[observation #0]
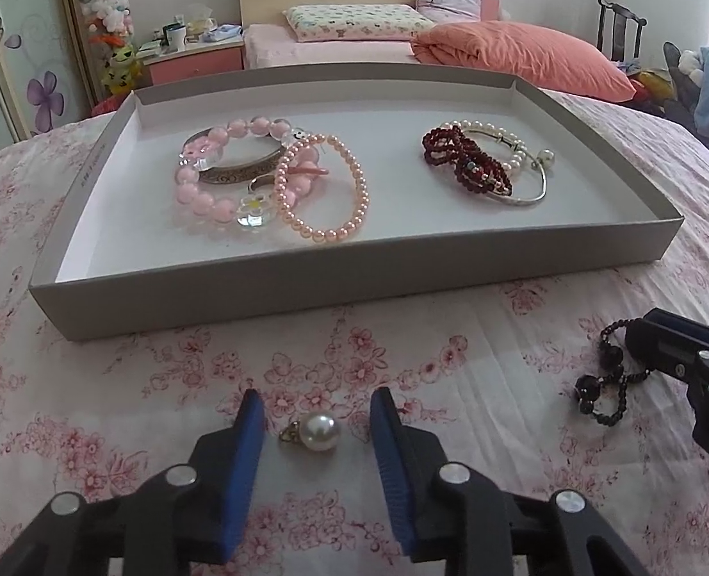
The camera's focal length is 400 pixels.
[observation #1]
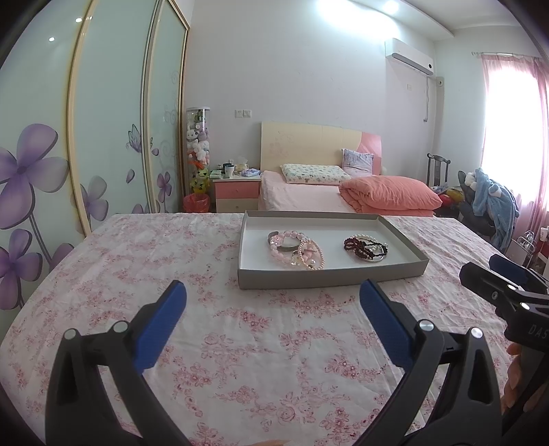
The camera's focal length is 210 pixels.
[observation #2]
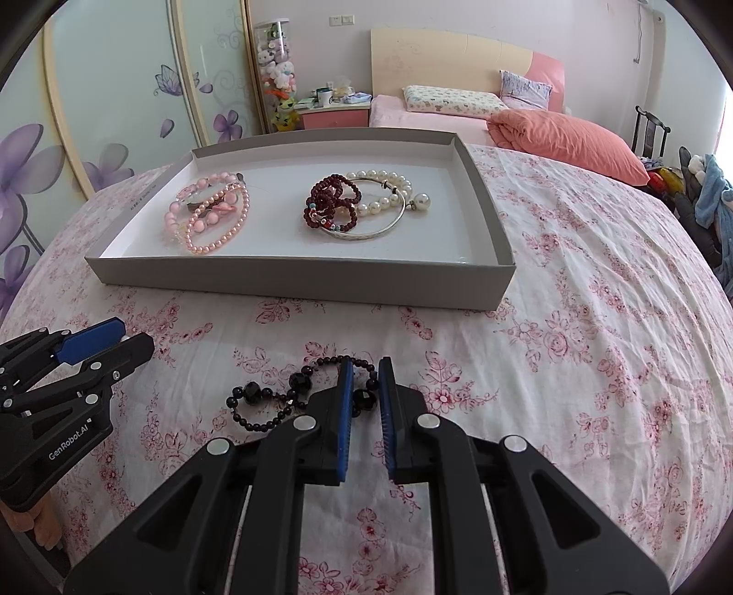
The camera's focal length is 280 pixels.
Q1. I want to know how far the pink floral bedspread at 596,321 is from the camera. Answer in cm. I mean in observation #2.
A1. Approx. 13.6 cm

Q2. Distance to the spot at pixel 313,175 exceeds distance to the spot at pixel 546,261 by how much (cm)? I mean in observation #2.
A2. Approx. 8.1 cm

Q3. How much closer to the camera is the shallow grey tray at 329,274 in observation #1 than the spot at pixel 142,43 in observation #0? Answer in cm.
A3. 126.3 cm

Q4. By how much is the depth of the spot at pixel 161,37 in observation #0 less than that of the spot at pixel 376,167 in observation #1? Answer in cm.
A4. 78.8 cm

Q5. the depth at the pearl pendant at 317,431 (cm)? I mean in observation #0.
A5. Approx. 11.3 cm

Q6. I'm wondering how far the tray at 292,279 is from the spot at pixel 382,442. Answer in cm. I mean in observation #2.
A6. Approx. 9.0 cm

